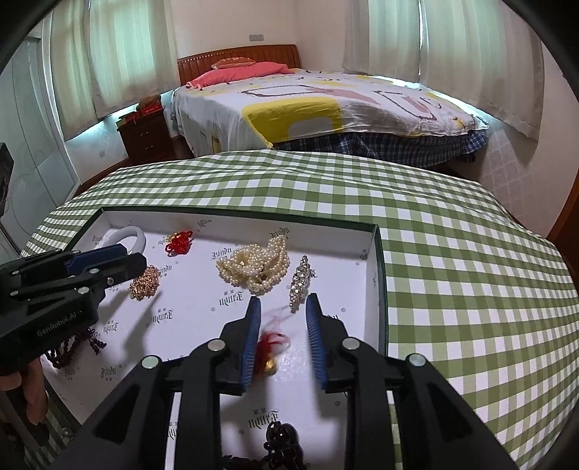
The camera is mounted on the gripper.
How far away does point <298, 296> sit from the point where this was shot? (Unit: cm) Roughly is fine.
16
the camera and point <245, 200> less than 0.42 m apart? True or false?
True.
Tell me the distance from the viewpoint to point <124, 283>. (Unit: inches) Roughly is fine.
7
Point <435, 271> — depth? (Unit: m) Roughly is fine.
0.17
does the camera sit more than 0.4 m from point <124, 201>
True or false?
False.
